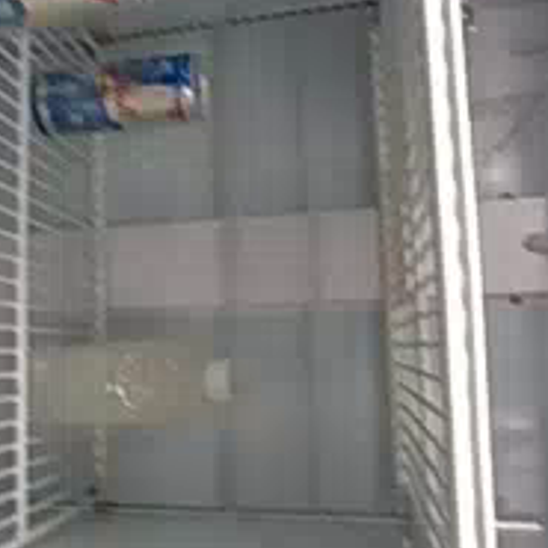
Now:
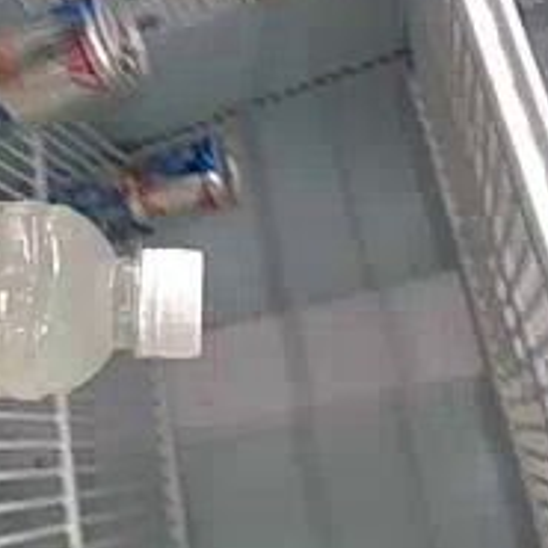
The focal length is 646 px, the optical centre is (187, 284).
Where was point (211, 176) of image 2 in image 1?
[185, 90]
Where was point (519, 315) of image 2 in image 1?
[414, 258]
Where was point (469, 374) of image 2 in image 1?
[368, 297]
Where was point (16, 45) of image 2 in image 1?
out of view
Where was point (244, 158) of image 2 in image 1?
[213, 72]
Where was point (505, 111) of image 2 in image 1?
[434, 107]
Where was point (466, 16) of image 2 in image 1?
[424, 24]
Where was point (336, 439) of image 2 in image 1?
[248, 335]
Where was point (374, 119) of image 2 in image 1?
[334, 59]
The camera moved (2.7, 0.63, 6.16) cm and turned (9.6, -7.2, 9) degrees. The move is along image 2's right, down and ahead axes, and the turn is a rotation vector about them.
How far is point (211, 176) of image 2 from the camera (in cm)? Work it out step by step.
Same point in image 1: (185, 90)
Lens distortion: small
Corrected for the turn = (185, 90) rotated by (-9.6, 7.2, -9) degrees = (244, 199)
Shift in x = 244 - 211 = 33 px
Pixels from centre = 244 - 187 = 57 px
Depth = (focal length * move right - pixels from centre * move ahead) / shift = (646 * 2.7 - 57 * 6.16) / 33 = (1744.2 - 351.12) / 33 = 1393.08 / 33 = 42.2 cm
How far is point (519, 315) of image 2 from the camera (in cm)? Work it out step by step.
Same point in image 1: (414, 258)
Lens distortion: small
Corrected for the turn = (414, 258) rotated by (-9.6, 7.2, -9) degrees = (512, 324)
Shift in y = 324 - 315 = 9 px, too small to triangulate
Estimated depth ~ 32.8 cm
